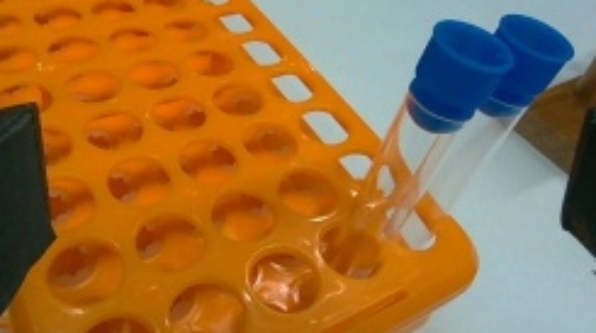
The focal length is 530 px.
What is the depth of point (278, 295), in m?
0.139
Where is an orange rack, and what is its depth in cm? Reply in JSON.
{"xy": [181, 300], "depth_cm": 13.4}
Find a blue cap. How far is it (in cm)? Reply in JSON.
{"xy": [465, 61], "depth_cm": 9.7}
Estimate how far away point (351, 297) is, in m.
0.137
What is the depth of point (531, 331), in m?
0.193
